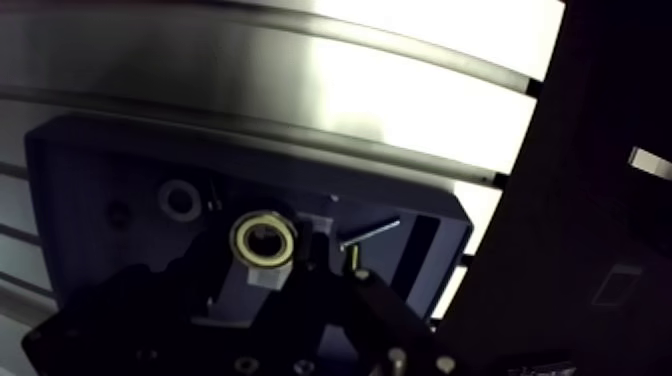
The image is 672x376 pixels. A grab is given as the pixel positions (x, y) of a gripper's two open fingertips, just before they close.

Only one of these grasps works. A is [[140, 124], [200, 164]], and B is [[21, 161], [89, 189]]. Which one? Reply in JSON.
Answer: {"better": "B", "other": "finger_hits_object"}

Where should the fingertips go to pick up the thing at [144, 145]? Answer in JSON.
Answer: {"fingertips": [[234, 182], [241, 129]]}

